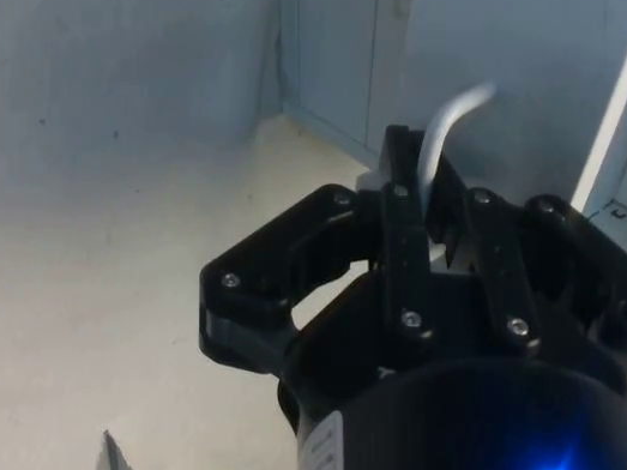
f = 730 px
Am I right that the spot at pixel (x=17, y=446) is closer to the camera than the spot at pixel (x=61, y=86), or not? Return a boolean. false
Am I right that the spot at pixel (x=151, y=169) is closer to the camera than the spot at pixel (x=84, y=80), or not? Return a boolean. false
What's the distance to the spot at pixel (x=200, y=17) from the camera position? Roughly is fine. 51 cm
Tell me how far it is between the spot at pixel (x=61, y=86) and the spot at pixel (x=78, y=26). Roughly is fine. 4 cm
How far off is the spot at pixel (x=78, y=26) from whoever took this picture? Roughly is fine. 45 cm
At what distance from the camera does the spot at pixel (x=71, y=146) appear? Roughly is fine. 49 cm
